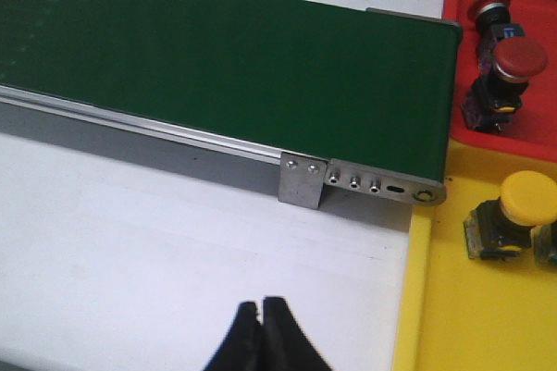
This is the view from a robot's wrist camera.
With pixel columns counted from the left edge, is the centre column minus the yellow-capped btn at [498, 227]'s column negative or positive?

negative

To get the yellow button at [529, 191] out of the picture by the shortest sideways route, do I slide it right or left?

right

Suppose the image is mirrored top-to-bottom; is the red-capped push button at [521, 59] then positioned higher in it than the yellow-capped btn?

no

